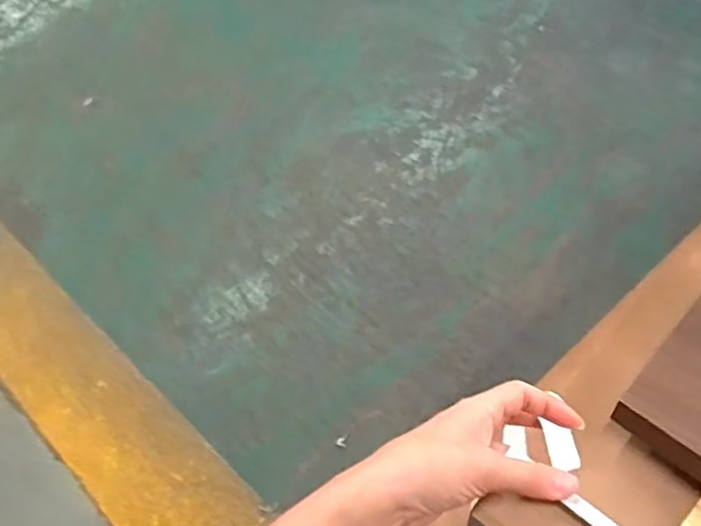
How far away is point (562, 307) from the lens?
1.050m

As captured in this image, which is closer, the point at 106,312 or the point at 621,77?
the point at 106,312

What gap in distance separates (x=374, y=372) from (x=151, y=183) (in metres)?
0.583

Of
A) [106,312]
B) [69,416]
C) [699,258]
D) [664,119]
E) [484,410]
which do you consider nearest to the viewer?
[484,410]

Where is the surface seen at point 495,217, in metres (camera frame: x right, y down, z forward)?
(0.260, -0.082, 1.178)

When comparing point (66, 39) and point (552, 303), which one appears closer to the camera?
point (552, 303)

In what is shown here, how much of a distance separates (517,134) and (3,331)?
0.991 metres

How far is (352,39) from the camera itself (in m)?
1.466

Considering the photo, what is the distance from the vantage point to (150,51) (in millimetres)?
1489

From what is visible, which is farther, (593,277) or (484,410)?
(593,277)

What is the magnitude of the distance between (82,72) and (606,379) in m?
1.299

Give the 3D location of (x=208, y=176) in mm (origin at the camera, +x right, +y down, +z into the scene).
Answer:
(-270, -165, 1264)

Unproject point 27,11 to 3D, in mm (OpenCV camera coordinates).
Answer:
(-849, -661, 1755)

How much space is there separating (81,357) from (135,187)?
0.391 metres

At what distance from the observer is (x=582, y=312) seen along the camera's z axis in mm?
1048

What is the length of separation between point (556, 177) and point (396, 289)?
386 millimetres

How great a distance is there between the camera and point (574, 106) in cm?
134.4

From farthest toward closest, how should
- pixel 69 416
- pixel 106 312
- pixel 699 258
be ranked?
pixel 106 312
pixel 69 416
pixel 699 258

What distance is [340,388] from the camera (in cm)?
104.4

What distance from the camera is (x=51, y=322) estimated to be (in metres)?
1.070

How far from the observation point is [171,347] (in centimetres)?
104.8

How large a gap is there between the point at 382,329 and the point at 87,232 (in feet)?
1.940

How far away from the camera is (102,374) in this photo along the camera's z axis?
3.300ft
